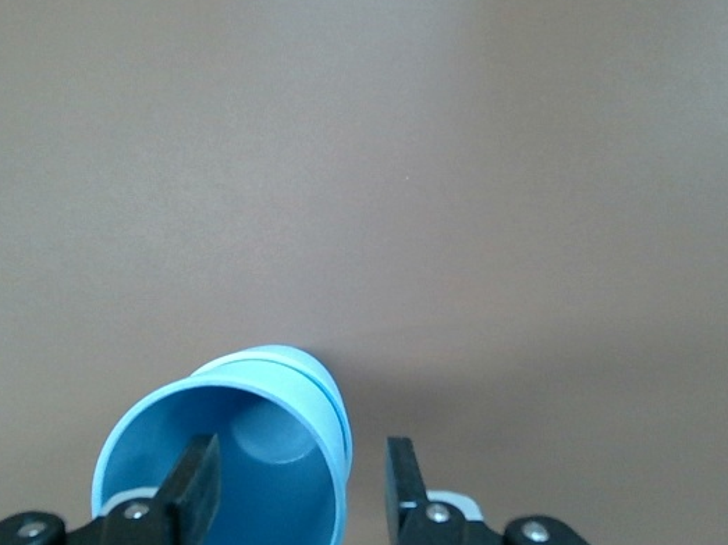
Distance of the spot at (505, 485) from the lens?
Options: 143.8 centimeters | 68.1 centimeters | 32.2 centimeters | 303.7 centimeters
32.2 centimeters
How far from the camera would you say the spot at (717, 114) is?
Options: 32.9 centimeters | 55.0 centimeters | 19.7 centimeters | 91.8 centimeters
32.9 centimeters
Depth estimate for the spot at (480, 538), please.
Options: 26.2 centimeters | 11.4 centimeters | 17.3 centimeters | 7.6 centimeters
11.4 centimeters
